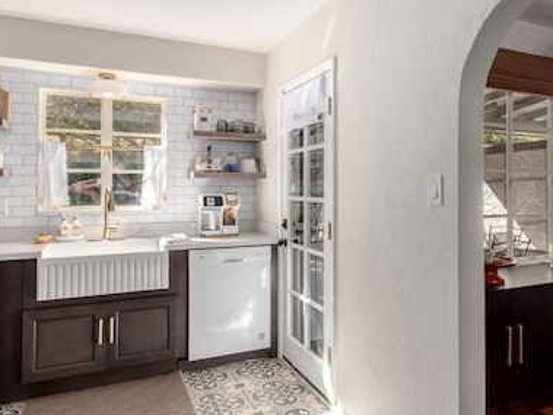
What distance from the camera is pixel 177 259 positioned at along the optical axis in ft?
10.8

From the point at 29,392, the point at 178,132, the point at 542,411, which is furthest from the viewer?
the point at 178,132

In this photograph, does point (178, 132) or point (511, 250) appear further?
point (178, 132)

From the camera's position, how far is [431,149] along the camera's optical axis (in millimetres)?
1802

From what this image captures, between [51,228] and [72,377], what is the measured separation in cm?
112

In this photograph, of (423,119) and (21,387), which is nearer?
(423,119)

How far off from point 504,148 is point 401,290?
1619mm

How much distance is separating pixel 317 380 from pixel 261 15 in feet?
7.92

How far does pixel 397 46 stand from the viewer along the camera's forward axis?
2.00m

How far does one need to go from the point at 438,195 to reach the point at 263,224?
237cm

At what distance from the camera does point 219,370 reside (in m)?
3.40

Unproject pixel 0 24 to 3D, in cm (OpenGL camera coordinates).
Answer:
(-181, 123, -312)

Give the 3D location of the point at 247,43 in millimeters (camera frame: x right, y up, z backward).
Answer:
(-219, 1306, -3520)

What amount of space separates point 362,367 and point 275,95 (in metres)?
2.18

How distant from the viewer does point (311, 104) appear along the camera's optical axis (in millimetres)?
2913

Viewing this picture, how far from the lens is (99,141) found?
12.2ft

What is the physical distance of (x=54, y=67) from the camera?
338 cm

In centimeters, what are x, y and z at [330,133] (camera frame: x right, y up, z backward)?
(33, 45, -266)

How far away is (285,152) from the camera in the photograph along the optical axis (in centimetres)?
344

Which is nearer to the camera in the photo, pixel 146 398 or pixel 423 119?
pixel 423 119

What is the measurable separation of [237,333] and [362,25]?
2356 mm

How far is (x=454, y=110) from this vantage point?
1.65 metres

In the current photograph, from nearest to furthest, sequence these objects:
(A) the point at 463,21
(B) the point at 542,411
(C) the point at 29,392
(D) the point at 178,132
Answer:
(A) the point at 463,21 < (B) the point at 542,411 < (C) the point at 29,392 < (D) the point at 178,132
